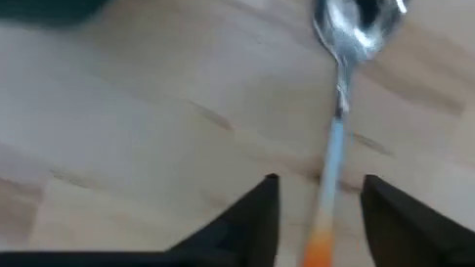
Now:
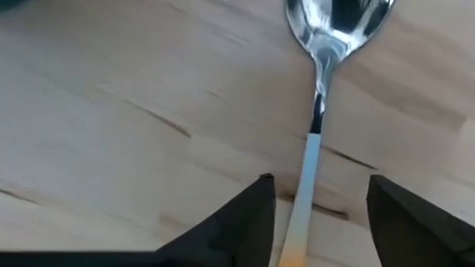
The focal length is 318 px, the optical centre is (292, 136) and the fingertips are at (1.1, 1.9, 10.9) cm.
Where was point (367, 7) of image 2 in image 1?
[382, 13]
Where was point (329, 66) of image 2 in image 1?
[349, 66]
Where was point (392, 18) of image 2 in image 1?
[405, 23]
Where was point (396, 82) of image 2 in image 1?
[408, 78]
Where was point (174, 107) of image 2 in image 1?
[217, 104]
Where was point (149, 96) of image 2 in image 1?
[196, 96]
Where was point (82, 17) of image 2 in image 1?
[139, 29]
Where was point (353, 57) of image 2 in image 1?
[372, 57]
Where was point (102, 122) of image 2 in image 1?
[156, 120]
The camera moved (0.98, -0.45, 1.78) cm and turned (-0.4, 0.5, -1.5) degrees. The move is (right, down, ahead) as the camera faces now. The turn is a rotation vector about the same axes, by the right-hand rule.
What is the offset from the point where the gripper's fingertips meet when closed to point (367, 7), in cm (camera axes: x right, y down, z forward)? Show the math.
Match in image 1: (382, 13)
Lens distortion: small
Without the rotation = (382, 13) rotated by (0.4, -0.5, 1.5) degrees = (382, 13)
Shift in x = 382 - 367 = 15 px
Pixels from centre = 382 - 292 = 90 px
Depth = (focal length * move right - pixels from centre * move ahead) / shift = (318 * 0.98 - 90 * 1.78) / 15 = (311.64 - 160.2) / 15 = 151.44 / 15 = 10.1 cm
Right of the camera = (x - centre x) * depth / focal length = (367 - 292) * 10.1 / 318 = 2.4 cm
Down from the camera = (y - centre y) * depth / focal length = (7 - 136) * 10.1 / 318 = -4.1 cm
Offset = (right, down, depth) - fingertips = (2.4, -4.1, 10.1) - (1.1, 1.9, 10.9) = (1.3, -6.0, -0.8) cm
Between the fingers? no
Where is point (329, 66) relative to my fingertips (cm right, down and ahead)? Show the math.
Match in image 1: (349, 66)
Lens distortion: small
Without the rotation = (349, 66) rotated by (0.4, -0.5, 1.5) degrees = (348, 65)
Shift in x = 348 - 329 = 19 px
Pixels from centre = 348 - 292 = 56 px
Depth = (focal length * move right - pixels from centre * move ahead) / shift = (318 * 0.98 - 56 * 1.78) / 19 = (311.64 - 99.68) / 19 = 211.96 / 19 = 11.2 cm
Right of the camera = (x - centre x) * depth / focal length = (329 - 292) * 11.2 / 318 = 1.3 cm
Down from the camera = (y - centre y) * depth / focal length = (66 - 136) * 11.2 / 318 = -2.5 cm
Offset = (right, down, depth) - fingertips = (1.3, -2.5, 11.2) - (1.1, 1.9, 10.9) = (0.2, -4.4, 0.3) cm
Between the fingers? no
